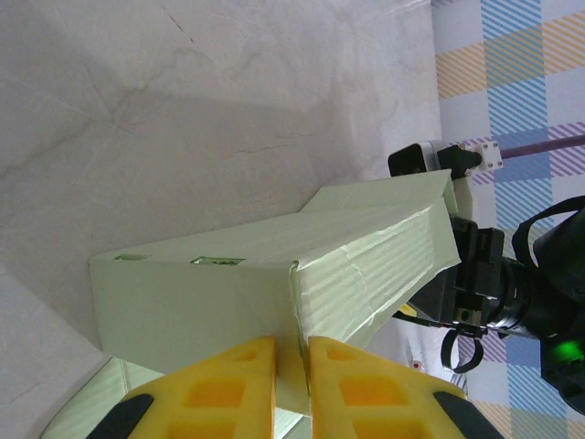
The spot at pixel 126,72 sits 16.0 centimetres from the camera.
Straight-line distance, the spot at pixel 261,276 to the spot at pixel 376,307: 5.0 centimetres.
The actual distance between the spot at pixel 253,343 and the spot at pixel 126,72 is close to 13.8 centimetres.
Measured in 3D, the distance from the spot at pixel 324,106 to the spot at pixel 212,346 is 24.7 centimetres.
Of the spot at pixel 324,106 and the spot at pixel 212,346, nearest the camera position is the spot at pixel 212,346.
